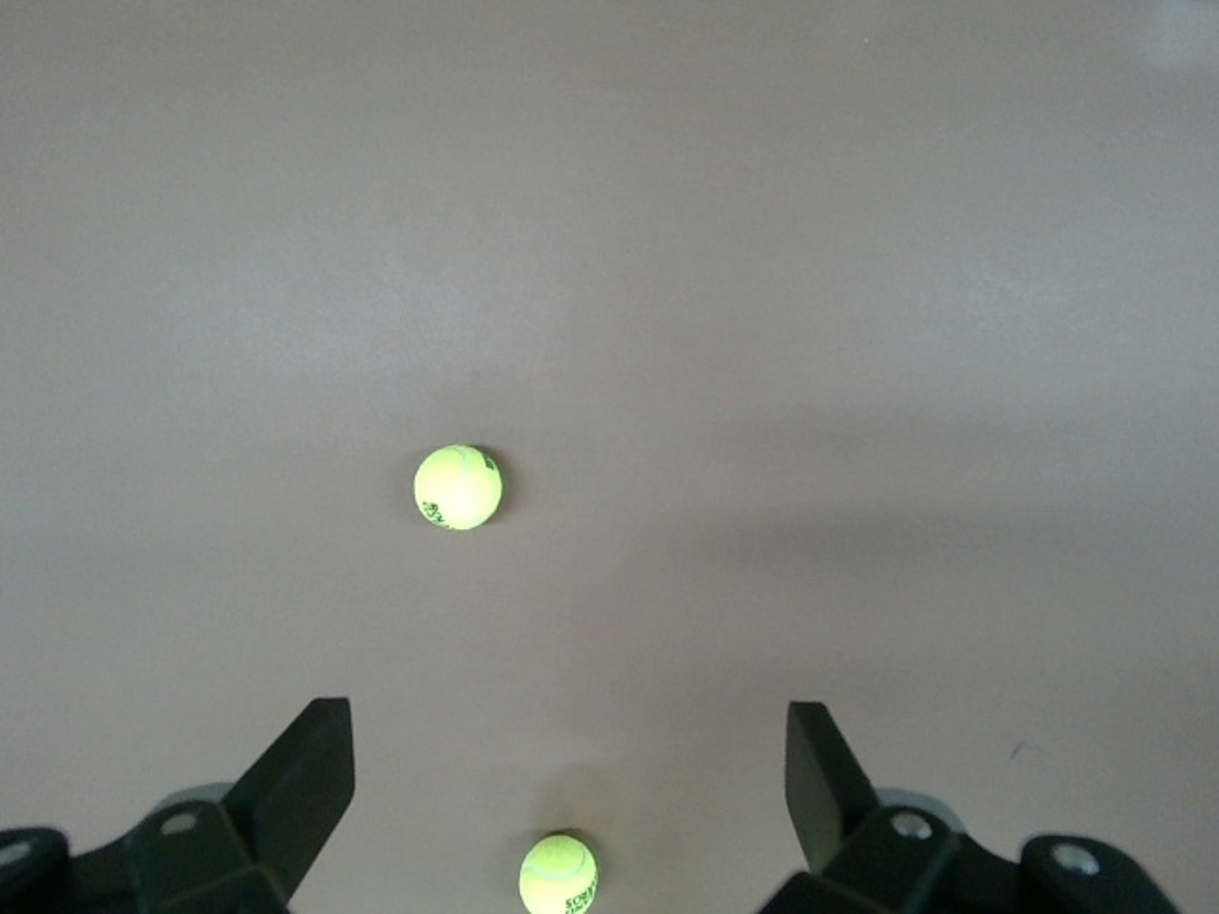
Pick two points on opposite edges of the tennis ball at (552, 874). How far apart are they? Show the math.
True size ≈ 6.9 cm
Edge pixels: (519, 874), (599, 874)
Size in pixels = 599 - 519 = 80 px
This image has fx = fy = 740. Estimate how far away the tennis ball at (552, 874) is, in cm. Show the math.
Distance = focal length · true size / size in pixels = 740 · 6.9 / 80 = 63.8 cm
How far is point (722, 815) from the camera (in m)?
0.669
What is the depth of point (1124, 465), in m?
0.622
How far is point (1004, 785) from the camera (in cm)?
66.4
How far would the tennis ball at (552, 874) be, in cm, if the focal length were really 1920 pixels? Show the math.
Distance = focal length · true size / size in pixels = 1920 · 6.9 / 80 = 165.6 cm
